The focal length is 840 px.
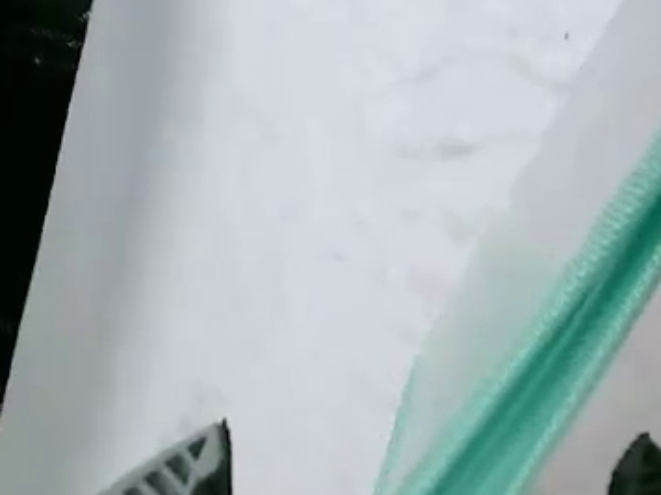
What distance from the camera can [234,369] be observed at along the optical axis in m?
0.38

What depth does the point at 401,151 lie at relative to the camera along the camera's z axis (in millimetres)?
320

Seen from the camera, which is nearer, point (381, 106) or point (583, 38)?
point (583, 38)

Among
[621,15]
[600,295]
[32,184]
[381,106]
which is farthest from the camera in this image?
[32,184]

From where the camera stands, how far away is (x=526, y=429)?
14.5 centimetres

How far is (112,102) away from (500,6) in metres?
0.24

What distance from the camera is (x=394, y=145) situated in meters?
0.32

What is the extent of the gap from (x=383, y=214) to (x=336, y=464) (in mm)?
101

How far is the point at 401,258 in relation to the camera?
316 mm

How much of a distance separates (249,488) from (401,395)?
9.5cm

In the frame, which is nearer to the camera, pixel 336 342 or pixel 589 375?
pixel 589 375

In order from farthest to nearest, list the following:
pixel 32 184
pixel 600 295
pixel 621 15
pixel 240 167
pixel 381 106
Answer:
pixel 32 184 > pixel 240 167 > pixel 381 106 > pixel 621 15 > pixel 600 295

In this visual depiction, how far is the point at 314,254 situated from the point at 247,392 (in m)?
0.07

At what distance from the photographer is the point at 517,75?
0.948ft

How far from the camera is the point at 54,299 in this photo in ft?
1.57

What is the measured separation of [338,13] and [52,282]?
244 mm

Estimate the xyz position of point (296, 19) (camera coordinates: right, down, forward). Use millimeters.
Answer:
(-15, -98, 362)

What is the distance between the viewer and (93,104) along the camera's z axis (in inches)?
18.24

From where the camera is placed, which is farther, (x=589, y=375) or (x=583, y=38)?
(x=583, y=38)

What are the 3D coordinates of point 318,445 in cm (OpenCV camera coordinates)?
(-0.5, 8.0, 33.8)

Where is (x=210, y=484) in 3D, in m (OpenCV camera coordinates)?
(-0.016, 0.031, 0.109)

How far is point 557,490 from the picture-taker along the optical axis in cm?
26.8

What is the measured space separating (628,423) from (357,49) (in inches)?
6.88
